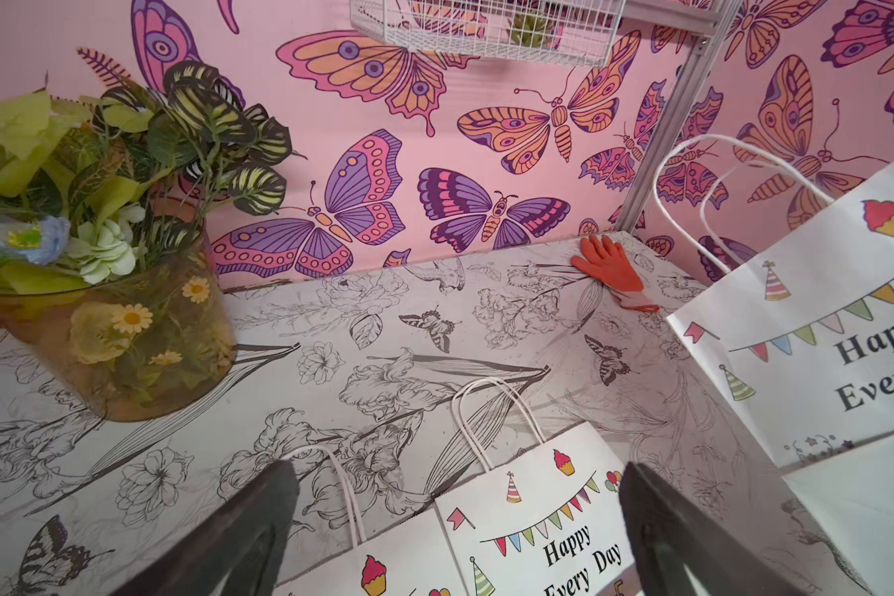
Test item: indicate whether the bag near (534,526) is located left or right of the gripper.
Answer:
Right.
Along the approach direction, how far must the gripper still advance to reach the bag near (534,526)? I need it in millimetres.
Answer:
124 mm.
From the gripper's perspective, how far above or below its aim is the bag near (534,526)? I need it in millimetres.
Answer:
Down by 237 mm.
